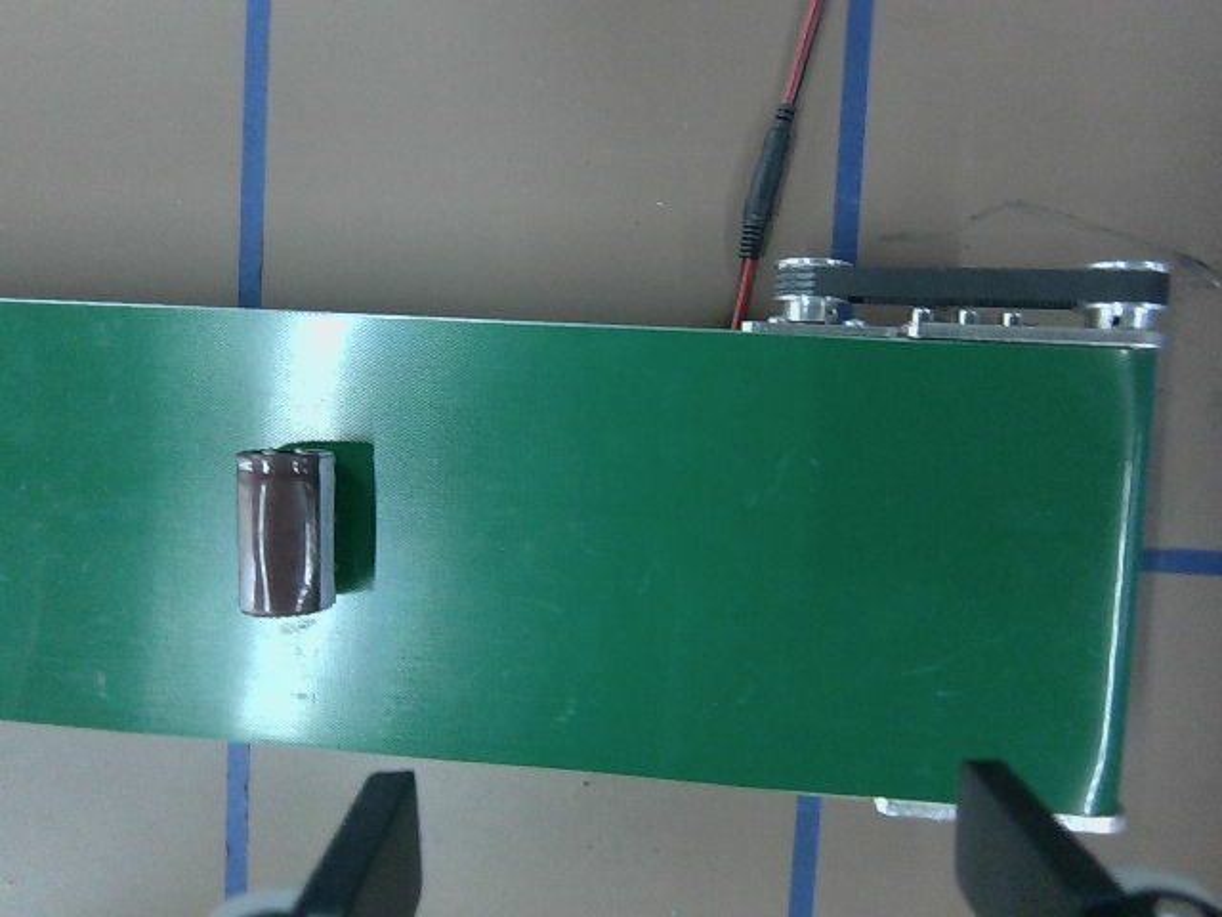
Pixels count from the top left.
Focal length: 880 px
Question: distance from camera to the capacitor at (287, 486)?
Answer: 28.4 centimeters

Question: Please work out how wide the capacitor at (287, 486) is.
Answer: 3.0 centimeters

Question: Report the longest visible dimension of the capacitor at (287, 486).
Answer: 5.4 centimeters

